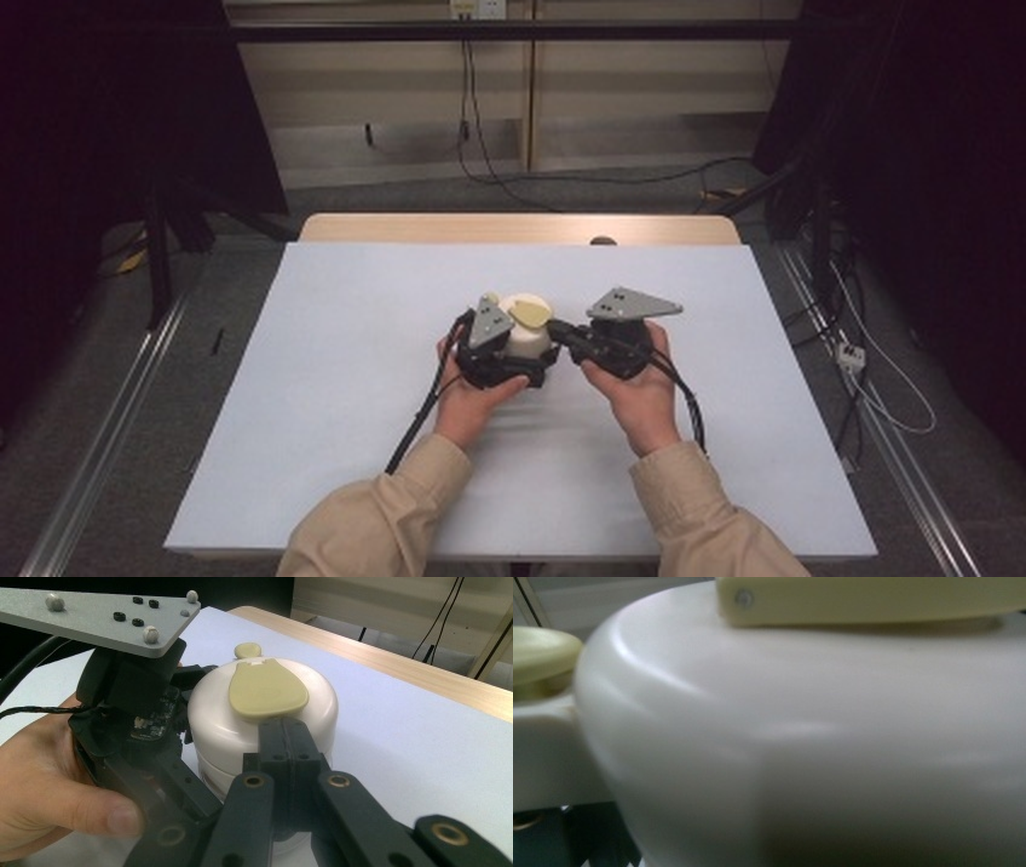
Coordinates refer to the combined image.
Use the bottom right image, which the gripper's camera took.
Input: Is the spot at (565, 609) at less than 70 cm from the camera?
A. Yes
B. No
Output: B
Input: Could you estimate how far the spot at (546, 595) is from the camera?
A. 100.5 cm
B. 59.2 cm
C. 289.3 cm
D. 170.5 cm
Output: A
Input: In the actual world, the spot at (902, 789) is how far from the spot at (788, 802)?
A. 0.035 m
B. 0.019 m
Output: B
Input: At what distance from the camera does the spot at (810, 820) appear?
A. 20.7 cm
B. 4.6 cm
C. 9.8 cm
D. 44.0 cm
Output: B
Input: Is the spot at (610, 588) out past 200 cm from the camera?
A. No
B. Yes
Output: A
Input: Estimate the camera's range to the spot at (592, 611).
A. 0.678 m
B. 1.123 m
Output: B
